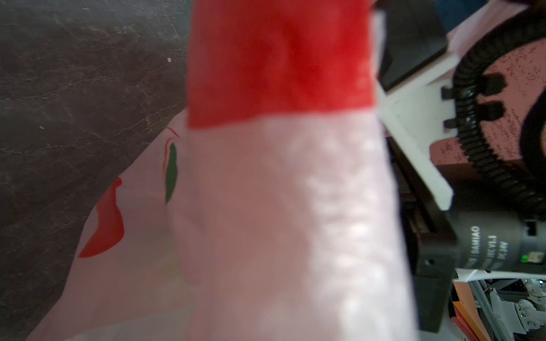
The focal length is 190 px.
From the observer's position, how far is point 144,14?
28.5 centimetres

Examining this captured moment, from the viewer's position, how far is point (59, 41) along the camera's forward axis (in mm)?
211

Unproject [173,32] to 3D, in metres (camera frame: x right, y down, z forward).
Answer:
(-0.156, -0.205, 0.307)

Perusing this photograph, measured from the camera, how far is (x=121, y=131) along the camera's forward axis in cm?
22.0

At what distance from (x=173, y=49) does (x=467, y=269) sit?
390mm

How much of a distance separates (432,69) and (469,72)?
0.026 meters

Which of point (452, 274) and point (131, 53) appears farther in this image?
point (131, 53)

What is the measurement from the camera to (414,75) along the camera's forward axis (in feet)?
0.238

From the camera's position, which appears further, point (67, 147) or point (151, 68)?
point (151, 68)

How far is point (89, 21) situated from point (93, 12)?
0.054ft

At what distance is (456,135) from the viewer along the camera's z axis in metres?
0.093

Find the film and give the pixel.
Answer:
(266,207)

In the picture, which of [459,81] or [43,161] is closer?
[459,81]

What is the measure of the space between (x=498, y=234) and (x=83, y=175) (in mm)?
308

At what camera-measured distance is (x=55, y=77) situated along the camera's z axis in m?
0.199

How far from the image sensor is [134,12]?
275 mm

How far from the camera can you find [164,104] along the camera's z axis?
26.1 centimetres

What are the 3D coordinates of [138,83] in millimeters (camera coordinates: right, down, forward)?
(-172, -104, 249)
